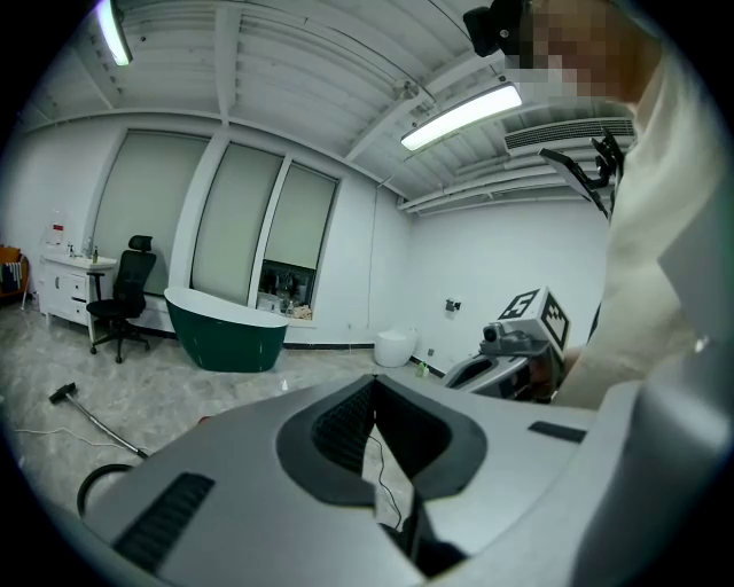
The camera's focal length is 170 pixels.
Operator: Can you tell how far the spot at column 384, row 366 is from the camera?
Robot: 2.34 m.
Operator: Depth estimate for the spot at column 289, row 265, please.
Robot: 2.25 m.
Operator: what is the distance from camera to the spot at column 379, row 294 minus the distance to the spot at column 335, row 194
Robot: 0.51 m.
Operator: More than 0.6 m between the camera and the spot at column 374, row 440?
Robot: Yes.
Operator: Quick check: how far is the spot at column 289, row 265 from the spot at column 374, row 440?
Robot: 2.21 m.
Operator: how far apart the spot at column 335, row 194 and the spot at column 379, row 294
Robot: 1.71 m.
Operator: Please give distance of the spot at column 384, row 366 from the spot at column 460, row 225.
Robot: 2.35 m.
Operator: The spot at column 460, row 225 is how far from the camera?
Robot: 2.33 m.
